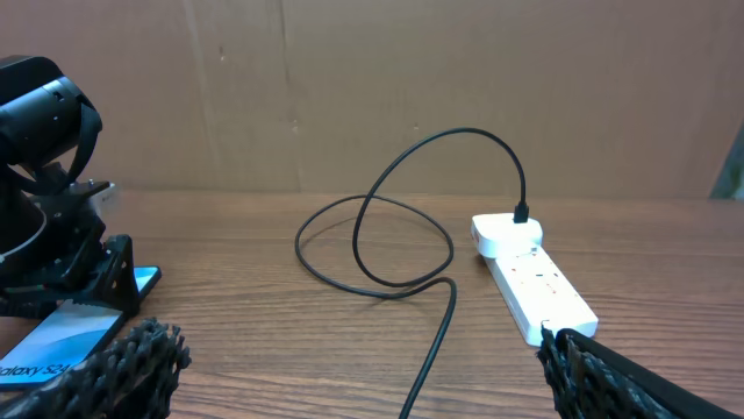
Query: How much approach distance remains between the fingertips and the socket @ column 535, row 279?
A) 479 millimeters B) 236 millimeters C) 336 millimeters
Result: B)
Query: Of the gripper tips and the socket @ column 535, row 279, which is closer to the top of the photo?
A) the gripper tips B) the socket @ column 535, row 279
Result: B)
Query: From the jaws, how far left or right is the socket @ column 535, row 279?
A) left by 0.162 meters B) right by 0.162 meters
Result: B)
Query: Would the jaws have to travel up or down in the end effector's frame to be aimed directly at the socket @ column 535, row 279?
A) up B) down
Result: B)
